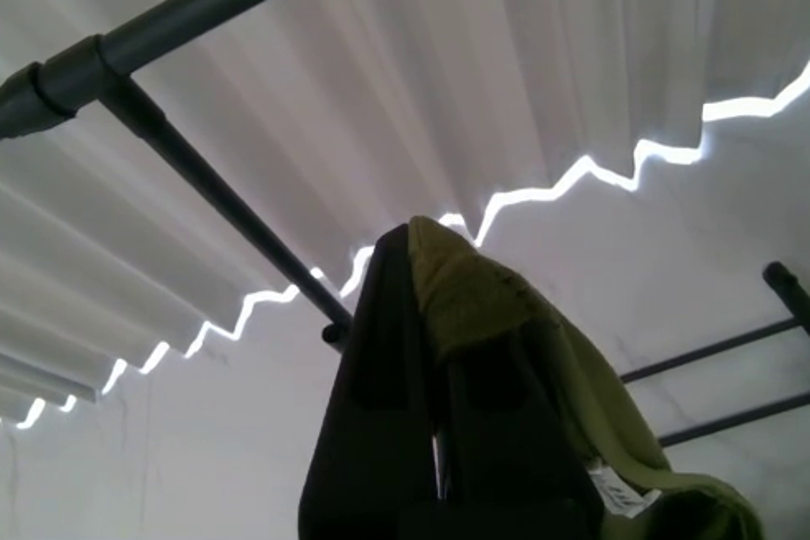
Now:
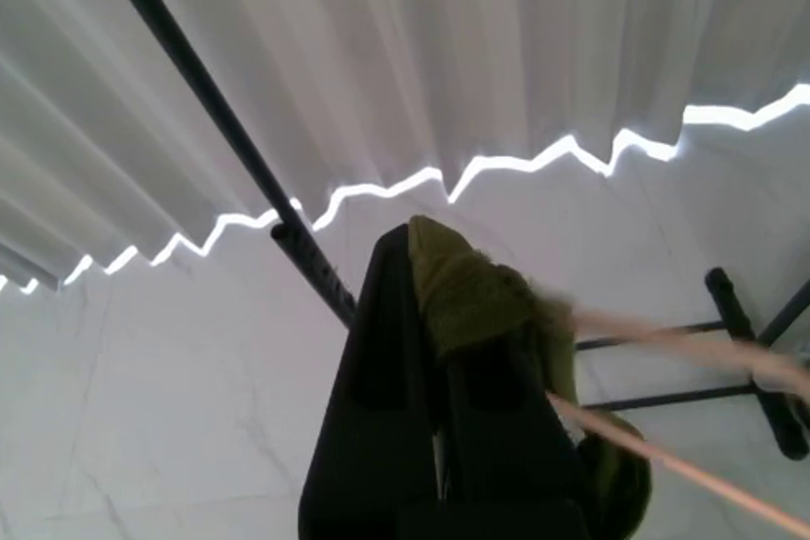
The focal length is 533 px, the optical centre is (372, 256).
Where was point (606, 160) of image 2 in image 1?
[629, 174]
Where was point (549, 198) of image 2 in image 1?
[578, 221]
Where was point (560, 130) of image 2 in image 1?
[576, 152]
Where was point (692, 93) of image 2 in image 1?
[707, 91]
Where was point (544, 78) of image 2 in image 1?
[551, 104]
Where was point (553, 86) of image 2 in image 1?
[562, 110]
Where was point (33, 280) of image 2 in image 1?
[71, 397]
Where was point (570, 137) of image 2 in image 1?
[586, 157]
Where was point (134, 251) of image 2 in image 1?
[165, 346]
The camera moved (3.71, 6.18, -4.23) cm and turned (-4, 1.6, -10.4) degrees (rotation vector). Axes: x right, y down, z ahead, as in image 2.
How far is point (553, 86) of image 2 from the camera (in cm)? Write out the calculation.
Same point in image 1: (562, 110)
Lens distortion: small
Without the rotation = (562, 110) rotated by (4, -1.6, 10.4) degrees = (576, 107)
Parallax in x = 576 - 553 = 23 px
Pixels from centre = 576 - 372 = 204 px
Depth = (focal length * move right - pixels from centre * move ahead) / parallax = (533 * 3.71 - 204 * (-4.23)) / 23 = (1977.43 - (-862.92)) / 23 = 2840.35 / 23 = 123.5 cm
